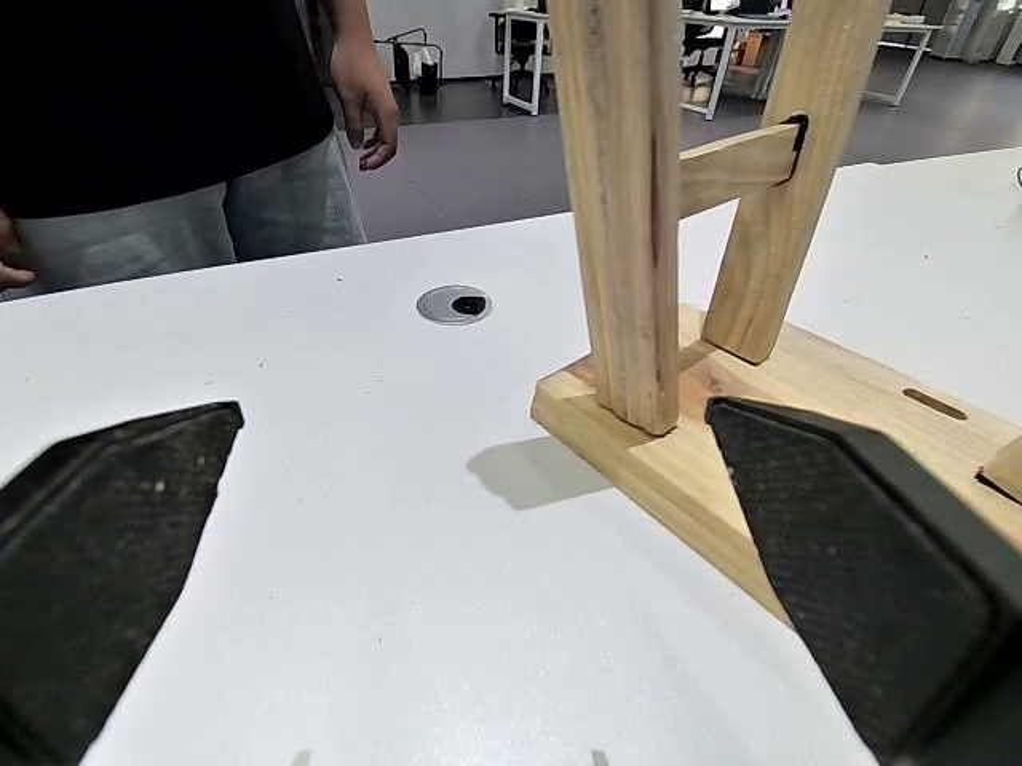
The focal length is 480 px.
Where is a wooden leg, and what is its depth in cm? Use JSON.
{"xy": [615, 47], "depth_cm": 14.8}
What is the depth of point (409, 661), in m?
0.178
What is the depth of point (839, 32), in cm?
19.6
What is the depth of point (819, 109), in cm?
21.4
